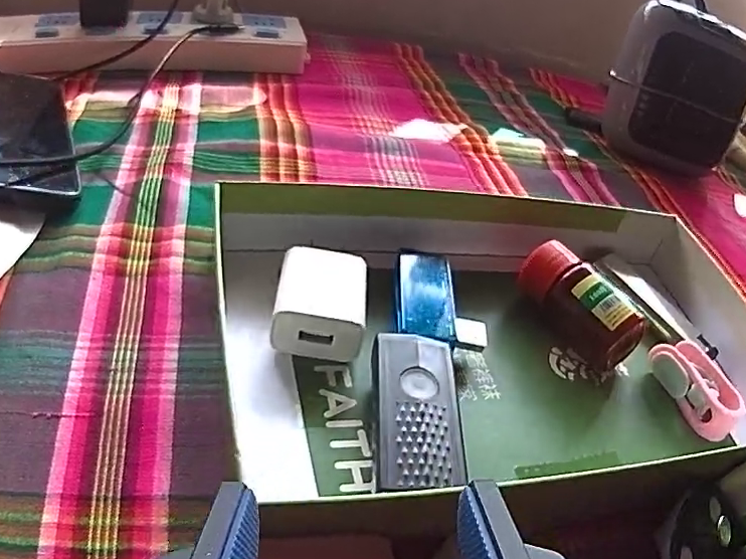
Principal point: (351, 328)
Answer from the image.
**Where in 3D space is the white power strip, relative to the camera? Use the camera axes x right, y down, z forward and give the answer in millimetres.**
(-237, -212, 362)

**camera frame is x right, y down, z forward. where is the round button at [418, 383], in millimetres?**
(21, 14, 196)

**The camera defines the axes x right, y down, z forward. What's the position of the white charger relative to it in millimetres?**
(-12, -6, 215)

